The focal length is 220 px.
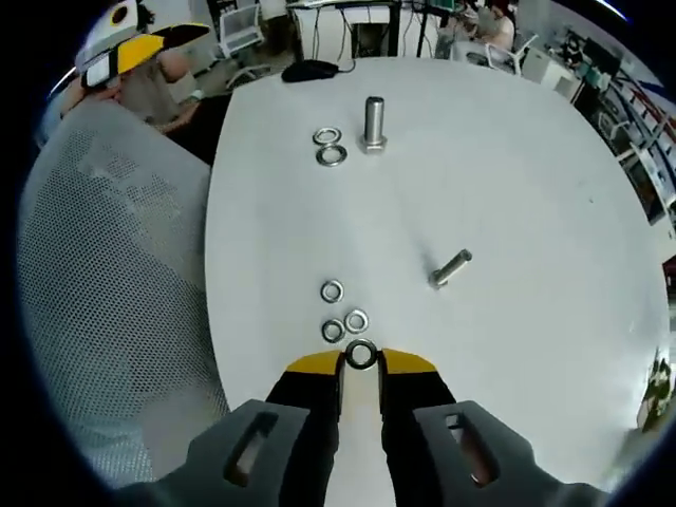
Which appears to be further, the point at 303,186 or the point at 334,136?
the point at 334,136

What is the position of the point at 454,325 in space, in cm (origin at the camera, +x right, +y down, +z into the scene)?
(8.6, 6.2, 16.6)

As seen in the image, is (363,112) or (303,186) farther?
(363,112)

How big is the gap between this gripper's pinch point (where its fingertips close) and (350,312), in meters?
0.049

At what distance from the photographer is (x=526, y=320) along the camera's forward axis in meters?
0.162

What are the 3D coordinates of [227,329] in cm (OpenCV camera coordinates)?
(-11.3, 7.0, 17.1)

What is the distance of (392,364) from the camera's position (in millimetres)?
90

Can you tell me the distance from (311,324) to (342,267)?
5.5cm

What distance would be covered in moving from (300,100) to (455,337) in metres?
0.382

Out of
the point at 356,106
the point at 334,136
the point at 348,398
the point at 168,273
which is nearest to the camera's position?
the point at 348,398

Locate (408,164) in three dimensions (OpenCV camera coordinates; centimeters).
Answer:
(6.2, -9.8, 23.0)

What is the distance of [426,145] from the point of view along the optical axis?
0.242 m

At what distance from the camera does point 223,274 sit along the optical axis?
19.0 cm

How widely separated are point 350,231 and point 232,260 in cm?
11.7

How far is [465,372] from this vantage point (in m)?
0.151

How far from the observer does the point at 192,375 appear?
152 millimetres

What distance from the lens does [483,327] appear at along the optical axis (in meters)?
0.164

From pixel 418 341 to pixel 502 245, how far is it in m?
0.130

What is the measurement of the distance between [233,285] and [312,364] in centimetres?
13.5

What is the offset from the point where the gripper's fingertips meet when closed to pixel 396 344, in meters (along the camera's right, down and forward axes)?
(0.023, 0.018, 0.036)

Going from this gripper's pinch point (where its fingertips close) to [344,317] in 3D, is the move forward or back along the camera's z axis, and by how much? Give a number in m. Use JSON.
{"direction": "forward", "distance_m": 0.045}

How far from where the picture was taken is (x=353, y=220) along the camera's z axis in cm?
20.5

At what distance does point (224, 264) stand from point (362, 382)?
0.167 meters

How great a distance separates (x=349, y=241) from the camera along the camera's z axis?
19.8cm

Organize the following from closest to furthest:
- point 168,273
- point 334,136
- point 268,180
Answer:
point 168,273
point 268,180
point 334,136

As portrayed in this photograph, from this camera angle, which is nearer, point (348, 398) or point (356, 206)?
point (348, 398)

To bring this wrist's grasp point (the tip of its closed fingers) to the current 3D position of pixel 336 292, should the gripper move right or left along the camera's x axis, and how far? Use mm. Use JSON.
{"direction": "left", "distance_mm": 25}
